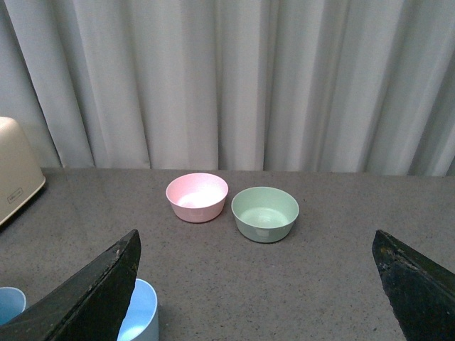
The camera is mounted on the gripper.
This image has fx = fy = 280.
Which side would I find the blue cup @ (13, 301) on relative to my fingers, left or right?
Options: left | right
left
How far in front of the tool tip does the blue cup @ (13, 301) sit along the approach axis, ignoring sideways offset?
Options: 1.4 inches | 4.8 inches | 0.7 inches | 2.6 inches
4.8 inches
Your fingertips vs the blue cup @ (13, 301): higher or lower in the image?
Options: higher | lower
higher
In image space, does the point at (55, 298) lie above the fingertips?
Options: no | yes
no
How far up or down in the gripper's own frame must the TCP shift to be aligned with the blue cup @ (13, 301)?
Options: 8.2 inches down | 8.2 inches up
8.2 inches down
